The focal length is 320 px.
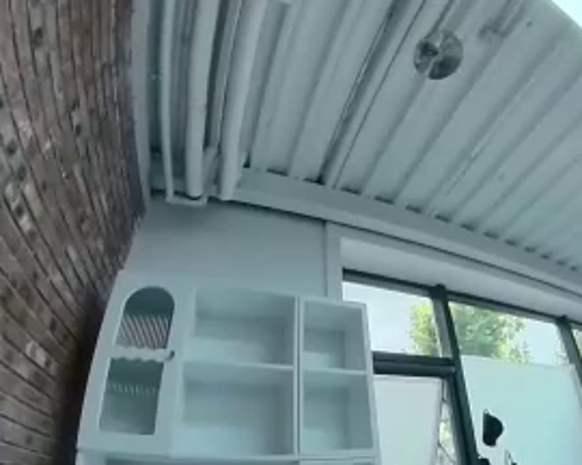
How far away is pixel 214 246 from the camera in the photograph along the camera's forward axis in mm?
1833

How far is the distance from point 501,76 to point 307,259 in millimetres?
1473

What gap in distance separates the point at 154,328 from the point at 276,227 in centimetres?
106.4

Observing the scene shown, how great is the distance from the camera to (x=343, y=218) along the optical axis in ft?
6.86

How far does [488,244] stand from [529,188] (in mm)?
535

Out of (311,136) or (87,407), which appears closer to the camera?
(87,407)

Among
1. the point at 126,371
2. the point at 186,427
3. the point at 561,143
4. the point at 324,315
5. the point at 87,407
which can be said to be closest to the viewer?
the point at 87,407

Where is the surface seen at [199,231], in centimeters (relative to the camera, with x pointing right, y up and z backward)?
(-50.5, 1.7, -188.4)

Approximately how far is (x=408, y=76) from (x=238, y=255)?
1285mm

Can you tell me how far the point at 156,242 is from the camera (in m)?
1.78

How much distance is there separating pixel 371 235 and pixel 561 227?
5.450 ft

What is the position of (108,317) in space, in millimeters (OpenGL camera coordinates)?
(-644, -256, -1090)

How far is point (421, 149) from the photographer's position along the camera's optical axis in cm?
194.0

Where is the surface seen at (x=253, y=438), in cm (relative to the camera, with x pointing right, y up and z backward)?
(-18.3, -77.8, -110.7)

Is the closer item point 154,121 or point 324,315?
point 324,315

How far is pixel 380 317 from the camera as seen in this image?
219.5 cm

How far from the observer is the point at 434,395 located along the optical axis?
1.88m

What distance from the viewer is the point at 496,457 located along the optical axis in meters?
1.53

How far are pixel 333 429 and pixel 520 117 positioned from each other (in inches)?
78.73

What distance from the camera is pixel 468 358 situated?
2.07 metres

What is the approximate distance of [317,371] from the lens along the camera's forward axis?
1103mm

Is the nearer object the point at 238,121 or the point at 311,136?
the point at 238,121

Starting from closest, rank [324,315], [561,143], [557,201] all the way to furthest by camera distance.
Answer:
[324,315] → [561,143] → [557,201]
